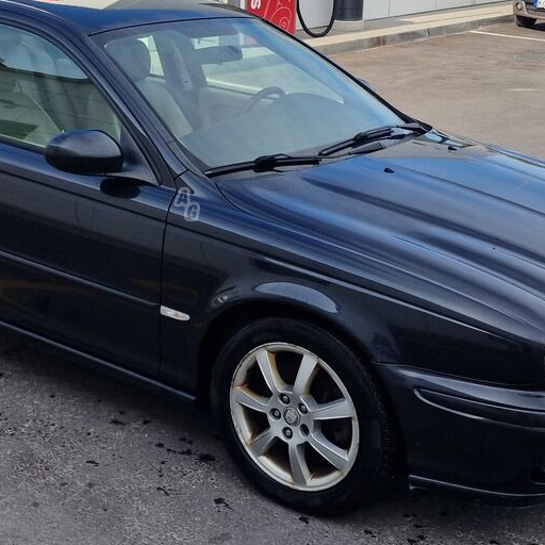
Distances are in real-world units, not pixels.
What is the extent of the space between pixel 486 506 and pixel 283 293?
99 cm

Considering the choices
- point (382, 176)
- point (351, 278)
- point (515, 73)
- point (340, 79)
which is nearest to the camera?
point (351, 278)

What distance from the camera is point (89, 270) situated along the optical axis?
148 inches

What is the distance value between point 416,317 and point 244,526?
2.94 ft

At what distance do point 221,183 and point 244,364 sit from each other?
2.03ft

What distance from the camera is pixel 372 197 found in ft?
11.9

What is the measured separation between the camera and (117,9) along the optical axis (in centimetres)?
421

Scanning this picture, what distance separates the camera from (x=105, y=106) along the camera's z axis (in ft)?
12.4

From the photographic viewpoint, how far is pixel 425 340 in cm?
314

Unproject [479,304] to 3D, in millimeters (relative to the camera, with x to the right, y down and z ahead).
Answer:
(594, 91, 3123)

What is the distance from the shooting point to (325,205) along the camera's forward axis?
11.5ft

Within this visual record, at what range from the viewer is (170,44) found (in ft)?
13.6

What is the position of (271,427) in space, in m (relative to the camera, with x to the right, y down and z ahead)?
(0.00, 0.50, 3.50)

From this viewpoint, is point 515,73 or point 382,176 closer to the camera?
point 382,176

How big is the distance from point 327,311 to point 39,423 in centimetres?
138

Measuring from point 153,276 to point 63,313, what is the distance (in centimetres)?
50

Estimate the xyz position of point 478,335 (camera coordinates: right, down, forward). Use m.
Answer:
(0.58, 0.18, 3.09)

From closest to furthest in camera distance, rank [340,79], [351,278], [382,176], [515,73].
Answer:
[351,278]
[382,176]
[340,79]
[515,73]

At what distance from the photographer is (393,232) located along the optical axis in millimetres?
3388

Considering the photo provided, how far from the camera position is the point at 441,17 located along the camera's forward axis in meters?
18.0

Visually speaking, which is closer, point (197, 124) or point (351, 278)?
point (351, 278)

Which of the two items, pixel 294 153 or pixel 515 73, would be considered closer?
pixel 294 153

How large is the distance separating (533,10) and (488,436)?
50.2 ft
